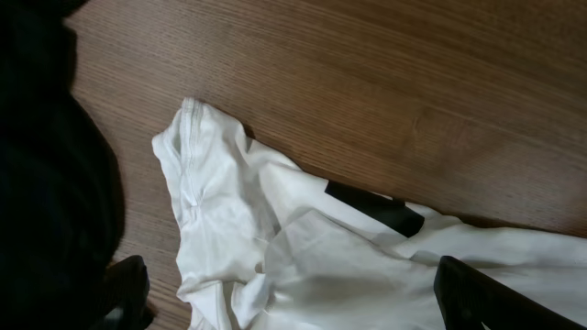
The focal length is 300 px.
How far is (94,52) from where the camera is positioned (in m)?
0.229

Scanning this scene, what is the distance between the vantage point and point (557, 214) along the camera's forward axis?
251mm

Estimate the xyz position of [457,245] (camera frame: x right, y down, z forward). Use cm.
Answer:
(13.6, 6.6, 24.6)

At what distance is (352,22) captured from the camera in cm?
22.6

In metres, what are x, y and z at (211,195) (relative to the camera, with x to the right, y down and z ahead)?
(-0.065, 0.024, 0.236)

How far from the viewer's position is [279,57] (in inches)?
9.06

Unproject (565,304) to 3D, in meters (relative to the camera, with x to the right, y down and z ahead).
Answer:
(0.239, 0.122, 0.260)

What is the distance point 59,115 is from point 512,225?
37.9 cm

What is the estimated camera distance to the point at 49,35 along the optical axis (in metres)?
0.212

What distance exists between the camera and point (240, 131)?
235 mm

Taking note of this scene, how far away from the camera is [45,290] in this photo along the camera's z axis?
247 millimetres

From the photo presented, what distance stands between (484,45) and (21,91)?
34.6 centimetres

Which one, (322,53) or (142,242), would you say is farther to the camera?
(142,242)

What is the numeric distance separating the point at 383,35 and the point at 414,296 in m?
0.216

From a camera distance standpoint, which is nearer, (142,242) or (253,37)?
(253,37)

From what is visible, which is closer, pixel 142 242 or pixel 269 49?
pixel 269 49

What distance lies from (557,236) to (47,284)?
0.430m

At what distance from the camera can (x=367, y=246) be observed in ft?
0.808

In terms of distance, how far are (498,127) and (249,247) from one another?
0.740ft

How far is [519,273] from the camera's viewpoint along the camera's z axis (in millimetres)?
253

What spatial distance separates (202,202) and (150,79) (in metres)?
0.105
